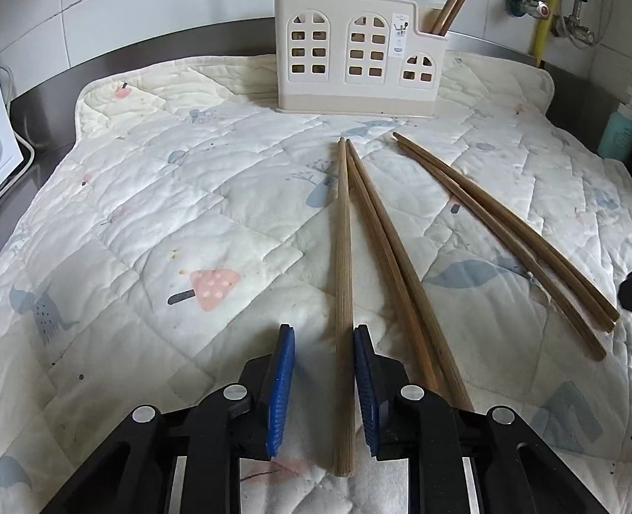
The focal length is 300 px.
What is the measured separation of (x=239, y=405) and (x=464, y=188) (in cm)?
20.6

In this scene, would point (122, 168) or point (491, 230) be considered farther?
point (122, 168)

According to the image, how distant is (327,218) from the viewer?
18.1 cm

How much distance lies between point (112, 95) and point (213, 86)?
15.1 centimetres

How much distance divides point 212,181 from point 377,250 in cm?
13.2

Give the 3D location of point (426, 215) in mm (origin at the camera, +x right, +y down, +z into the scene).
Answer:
(71, -27, 186)

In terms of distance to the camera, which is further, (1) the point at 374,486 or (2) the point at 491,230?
(2) the point at 491,230

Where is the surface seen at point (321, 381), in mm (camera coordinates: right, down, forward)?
(2, 49, 113)

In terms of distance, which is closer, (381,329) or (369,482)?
(369,482)

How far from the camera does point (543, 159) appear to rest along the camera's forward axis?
26.9 centimetres

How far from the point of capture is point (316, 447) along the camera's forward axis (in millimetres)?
94

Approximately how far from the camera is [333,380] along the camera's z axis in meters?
0.113

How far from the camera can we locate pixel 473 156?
0.253 metres

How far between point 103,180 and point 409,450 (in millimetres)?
300

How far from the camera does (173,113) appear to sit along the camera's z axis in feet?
1.091

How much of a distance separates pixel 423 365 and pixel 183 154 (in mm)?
253

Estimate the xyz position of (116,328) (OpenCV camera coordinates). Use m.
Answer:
(-0.099, 0.035, 0.124)

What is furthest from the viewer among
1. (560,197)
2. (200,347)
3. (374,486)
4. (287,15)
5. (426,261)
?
(287,15)

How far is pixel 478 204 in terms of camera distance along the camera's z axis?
18.9 centimetres

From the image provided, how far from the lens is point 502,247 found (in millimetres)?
166

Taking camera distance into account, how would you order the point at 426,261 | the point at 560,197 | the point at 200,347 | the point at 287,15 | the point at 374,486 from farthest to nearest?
1. the point at 287,15
2. the point at 560,197
3. the point at 426,261
4. the point at 200,347
5. the point at 374,486

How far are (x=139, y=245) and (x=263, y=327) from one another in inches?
3.93

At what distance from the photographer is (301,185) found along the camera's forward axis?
0.206m
